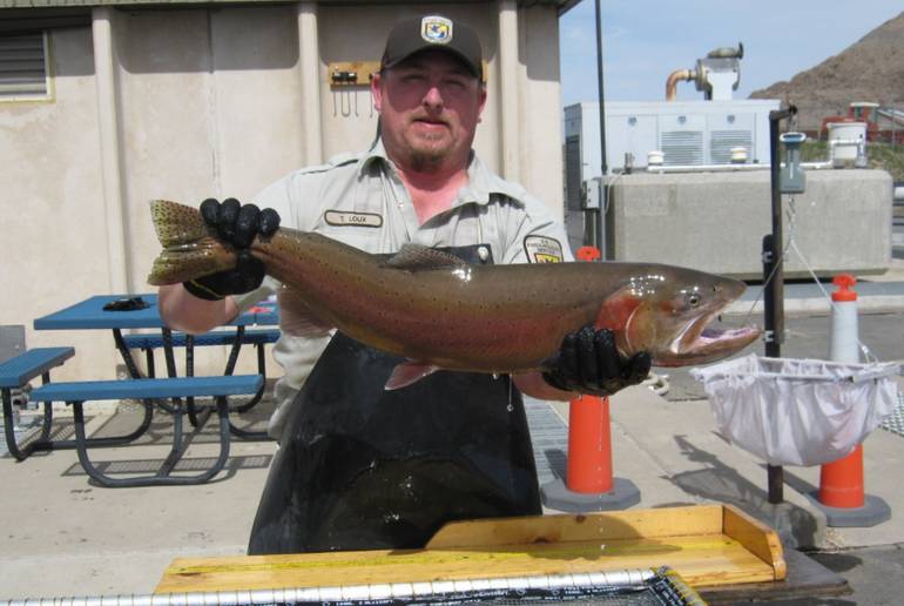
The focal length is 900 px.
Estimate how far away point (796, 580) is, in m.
2.213
